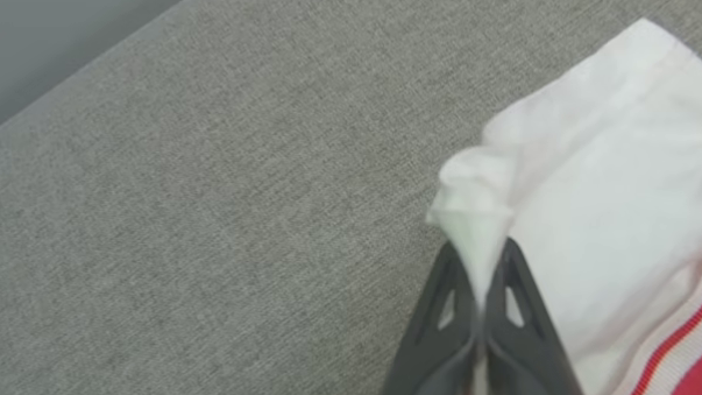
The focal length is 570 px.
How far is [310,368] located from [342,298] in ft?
0.075

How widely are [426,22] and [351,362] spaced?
122 mm

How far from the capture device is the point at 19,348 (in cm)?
20.4

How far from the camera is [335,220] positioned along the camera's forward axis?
18.9 cm

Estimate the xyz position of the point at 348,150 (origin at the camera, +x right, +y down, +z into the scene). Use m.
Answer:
(0.000, -0.016, 0.196)

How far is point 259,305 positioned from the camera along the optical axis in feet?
0.611

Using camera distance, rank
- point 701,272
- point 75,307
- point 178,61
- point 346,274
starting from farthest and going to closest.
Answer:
point 178,61 > point 75,307 > point 346,274 > point 701,272

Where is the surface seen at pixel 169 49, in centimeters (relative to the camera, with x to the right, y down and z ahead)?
(-6.9, -5.8, 23.9)

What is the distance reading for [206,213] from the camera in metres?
0.202

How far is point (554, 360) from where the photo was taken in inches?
2.83

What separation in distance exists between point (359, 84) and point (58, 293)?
123mm

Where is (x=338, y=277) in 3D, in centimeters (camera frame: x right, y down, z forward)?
(-0.4, 2.5, 18.2)

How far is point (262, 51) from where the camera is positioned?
0.223 m

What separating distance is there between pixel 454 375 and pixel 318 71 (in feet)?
0.514

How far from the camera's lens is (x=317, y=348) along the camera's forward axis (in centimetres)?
17.7

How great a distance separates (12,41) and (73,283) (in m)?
0.325

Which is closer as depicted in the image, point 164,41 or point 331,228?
point 331,228

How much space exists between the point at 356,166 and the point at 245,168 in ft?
0.129

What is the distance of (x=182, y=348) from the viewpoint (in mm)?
188

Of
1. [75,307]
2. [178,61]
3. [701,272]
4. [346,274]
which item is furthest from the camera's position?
[178,61]

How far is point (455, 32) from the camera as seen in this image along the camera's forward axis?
0.202 m

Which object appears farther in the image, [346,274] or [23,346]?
[23,346]
